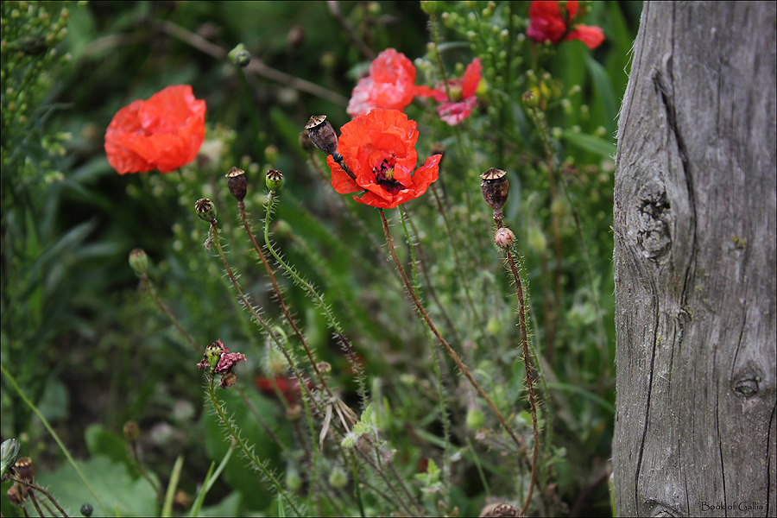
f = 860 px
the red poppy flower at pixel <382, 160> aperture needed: 57 millimeters
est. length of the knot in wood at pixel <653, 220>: 39 millimeters
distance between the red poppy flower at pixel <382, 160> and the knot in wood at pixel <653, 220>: 150 millimeters
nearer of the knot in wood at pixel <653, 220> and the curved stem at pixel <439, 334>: The knot in wood
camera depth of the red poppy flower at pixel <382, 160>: 481 millimeters
